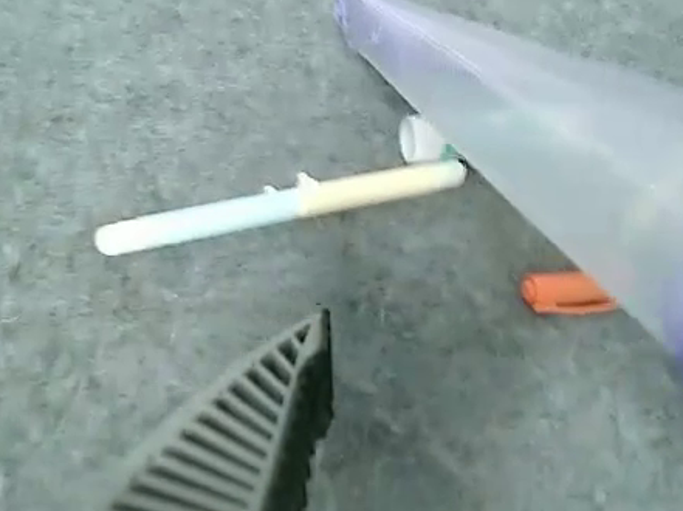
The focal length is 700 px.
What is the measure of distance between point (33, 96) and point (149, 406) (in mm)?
131

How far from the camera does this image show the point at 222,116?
0.287m

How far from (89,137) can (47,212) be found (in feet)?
0.115

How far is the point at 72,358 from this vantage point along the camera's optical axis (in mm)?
238

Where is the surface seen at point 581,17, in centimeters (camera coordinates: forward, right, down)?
(34.7, 12.3, -12.2)

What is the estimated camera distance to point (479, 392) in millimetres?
254

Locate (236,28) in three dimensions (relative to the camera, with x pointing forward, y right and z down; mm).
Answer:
(307, -46, -100)

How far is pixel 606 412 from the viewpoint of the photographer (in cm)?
25.9

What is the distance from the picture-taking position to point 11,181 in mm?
260

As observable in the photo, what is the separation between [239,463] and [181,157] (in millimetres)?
202

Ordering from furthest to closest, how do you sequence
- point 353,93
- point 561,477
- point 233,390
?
point 353,93 → point 561,477 → point 233,390

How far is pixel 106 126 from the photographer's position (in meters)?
0.277

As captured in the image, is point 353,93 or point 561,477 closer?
point 561,477

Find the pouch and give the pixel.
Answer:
(623, 180)

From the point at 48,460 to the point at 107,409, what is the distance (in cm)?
2.1

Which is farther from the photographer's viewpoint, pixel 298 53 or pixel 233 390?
pixel 298 53

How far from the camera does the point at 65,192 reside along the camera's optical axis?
0.859ft

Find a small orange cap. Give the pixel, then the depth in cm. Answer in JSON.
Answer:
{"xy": [569, 294], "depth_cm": 26.6}

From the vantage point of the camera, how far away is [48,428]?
0.228m
